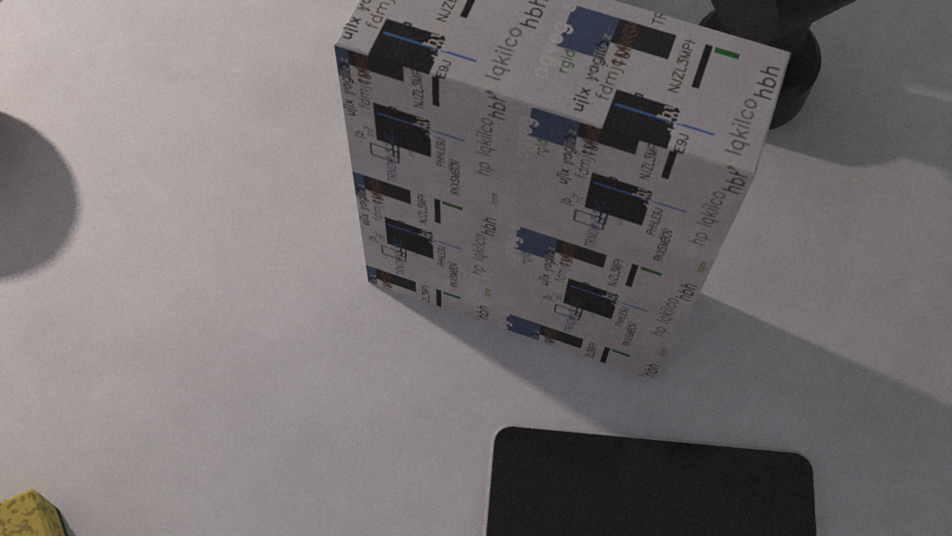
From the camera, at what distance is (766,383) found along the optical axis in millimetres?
556

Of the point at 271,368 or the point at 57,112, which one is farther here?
the point at 57,112

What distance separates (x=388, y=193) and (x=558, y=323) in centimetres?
11.3

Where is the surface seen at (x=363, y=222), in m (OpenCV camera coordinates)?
(-0.054, -0.021, 0.518)

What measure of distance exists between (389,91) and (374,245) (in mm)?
134

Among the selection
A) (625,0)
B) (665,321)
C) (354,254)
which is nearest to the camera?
(665,321)

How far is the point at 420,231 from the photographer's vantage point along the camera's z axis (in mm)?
505

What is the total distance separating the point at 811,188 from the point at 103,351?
1.287ft

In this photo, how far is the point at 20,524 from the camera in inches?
18.90

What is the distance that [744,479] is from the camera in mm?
525

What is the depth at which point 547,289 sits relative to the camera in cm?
51.0

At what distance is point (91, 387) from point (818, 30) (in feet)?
1.527

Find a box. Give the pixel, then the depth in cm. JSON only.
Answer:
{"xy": [552, 161], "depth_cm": 41.6}

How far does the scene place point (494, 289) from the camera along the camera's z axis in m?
0.530

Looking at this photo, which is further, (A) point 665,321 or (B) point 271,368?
(B) point 271,368

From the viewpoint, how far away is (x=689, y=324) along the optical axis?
1.871 ft

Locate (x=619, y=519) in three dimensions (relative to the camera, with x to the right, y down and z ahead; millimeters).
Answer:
(68, 119, 514)

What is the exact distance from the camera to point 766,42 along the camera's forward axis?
0.551m
